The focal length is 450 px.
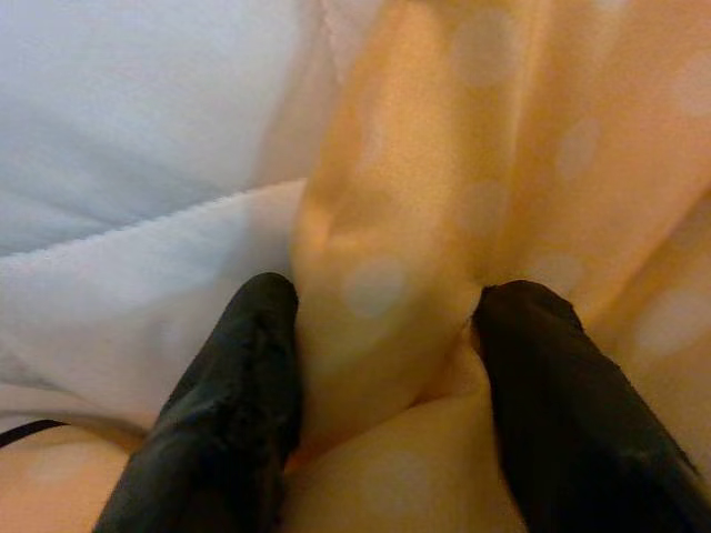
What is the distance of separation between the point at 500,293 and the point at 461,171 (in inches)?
0.97

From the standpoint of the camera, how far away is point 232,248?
9.4 centimetres

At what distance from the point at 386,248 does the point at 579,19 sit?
1.95 inches

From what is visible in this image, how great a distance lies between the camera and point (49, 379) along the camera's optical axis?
10.3 cm

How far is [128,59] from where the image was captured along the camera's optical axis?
0.08 m

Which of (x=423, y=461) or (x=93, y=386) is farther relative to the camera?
(x=93, y=386)

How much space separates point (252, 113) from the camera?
8.3 centimetres

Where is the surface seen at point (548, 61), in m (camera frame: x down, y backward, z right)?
(-0.034, -0.076, 0.033)

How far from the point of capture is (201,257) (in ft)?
0.31

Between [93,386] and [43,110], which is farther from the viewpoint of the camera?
[93,386]

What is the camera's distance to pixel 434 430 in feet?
0.24

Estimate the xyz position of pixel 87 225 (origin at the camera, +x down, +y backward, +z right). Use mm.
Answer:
(-7, -86, -51)

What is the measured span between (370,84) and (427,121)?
0.039ft

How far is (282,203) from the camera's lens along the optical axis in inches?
3.51

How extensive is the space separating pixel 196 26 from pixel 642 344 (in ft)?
0.33

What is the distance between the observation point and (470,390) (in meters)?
0.08

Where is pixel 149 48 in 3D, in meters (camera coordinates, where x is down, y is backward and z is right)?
(-0.037, -0.077, -0.035)

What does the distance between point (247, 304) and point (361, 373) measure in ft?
0.07

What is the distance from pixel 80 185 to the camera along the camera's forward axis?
0.279 ft
